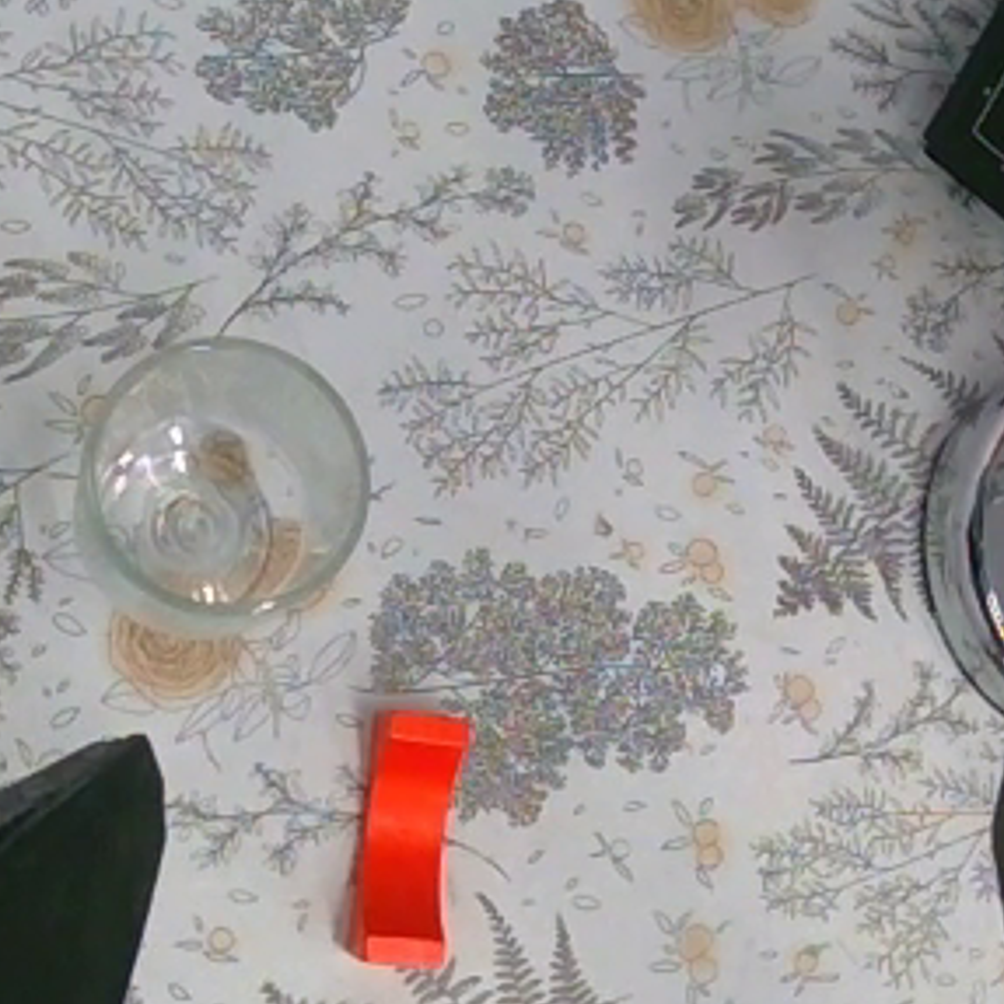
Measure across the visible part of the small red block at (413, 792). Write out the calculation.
Physical span ≈ 8.2 cm
Edges: (394, 968), (424, 696)
Apparent span = √((424 − 394)² + (968 − 696)²) = 274 px
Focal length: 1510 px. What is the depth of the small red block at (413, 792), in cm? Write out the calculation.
Distance = focal length × physical span / apparent span = 1510 × 8.2 / 274 = 45.2 cm
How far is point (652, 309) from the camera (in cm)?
52.4
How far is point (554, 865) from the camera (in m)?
0.493
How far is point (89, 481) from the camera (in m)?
0.411
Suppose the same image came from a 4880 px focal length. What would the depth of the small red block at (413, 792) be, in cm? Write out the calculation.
Distance = focal length × physical span / apparent span = 4880 × 8.2 / 274 = 146.0 cm
